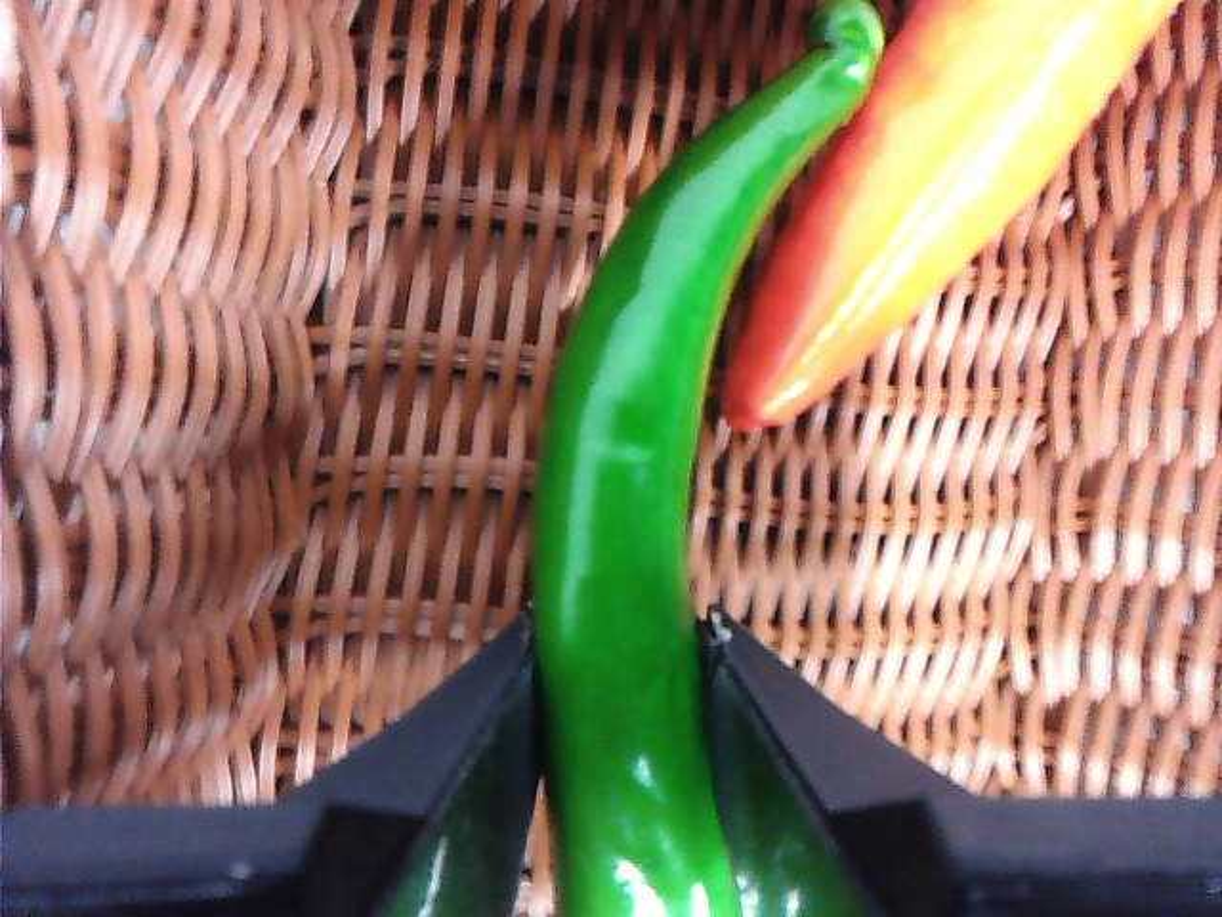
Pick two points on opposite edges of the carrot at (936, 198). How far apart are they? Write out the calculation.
Actual size ≈ 2.8 cm
Edge pixels: (841, 130), (990, 237)
Size in pixels = √((990 − 841)² + (237 − 130)²) = 183 px
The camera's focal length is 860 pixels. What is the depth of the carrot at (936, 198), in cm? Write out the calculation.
Distance from the camera = focal length × actual size ÷ size in pixels = 860 × 2.8 ÷ 183 = 13.2 cm
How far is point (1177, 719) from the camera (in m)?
0.147
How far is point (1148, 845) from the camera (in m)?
0.062
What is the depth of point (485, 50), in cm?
14.5
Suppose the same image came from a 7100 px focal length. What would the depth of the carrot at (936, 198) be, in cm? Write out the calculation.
Distance from the camera = focal length × actual size ÷ size in pixels = 7100 × 2.8 ÷ 183 = 108.6 cm
